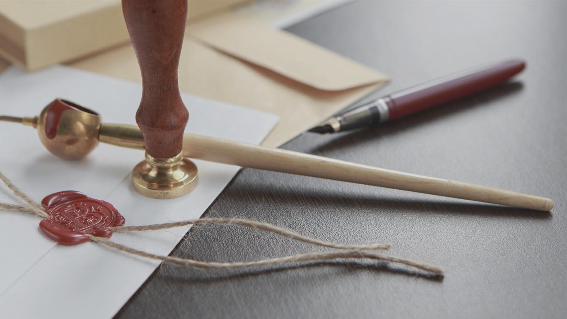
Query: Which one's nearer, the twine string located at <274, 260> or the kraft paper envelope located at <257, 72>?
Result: The twine string.
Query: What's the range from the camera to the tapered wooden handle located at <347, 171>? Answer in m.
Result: It's 0.312 m away.
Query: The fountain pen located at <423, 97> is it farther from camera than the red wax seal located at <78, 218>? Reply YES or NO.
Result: YES
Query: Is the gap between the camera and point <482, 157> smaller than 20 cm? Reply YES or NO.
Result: NO
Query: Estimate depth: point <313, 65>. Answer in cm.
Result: About 40.4 cm.
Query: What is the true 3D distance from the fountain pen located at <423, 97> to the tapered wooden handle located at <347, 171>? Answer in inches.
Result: Just about 3.0 in.
